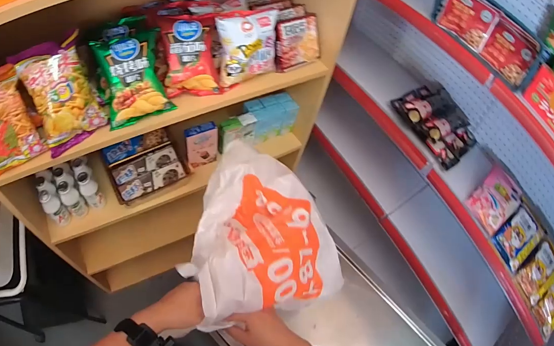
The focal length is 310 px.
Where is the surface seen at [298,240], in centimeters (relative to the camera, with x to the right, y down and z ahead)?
(3.3, 9.9, 45.5)

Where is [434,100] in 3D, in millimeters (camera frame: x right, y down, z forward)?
(512, -214, 896)

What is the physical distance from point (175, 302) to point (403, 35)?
44.31 inches

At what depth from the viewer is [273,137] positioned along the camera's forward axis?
3.355ft

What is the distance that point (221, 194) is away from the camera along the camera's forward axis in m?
0.523

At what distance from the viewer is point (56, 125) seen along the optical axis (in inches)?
18.23

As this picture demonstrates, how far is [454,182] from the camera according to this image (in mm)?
793

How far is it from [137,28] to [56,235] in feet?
1.952

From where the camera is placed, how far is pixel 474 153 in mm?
873

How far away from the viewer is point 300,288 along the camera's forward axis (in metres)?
0.461

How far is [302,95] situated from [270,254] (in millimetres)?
594

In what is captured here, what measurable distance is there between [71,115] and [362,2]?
1.109 metres

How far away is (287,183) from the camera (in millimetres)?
534

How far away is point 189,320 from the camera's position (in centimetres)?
39.6

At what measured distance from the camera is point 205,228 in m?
0.494

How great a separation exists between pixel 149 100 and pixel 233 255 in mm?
336

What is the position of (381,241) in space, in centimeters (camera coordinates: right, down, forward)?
(51.1, 33.8, 144.9)
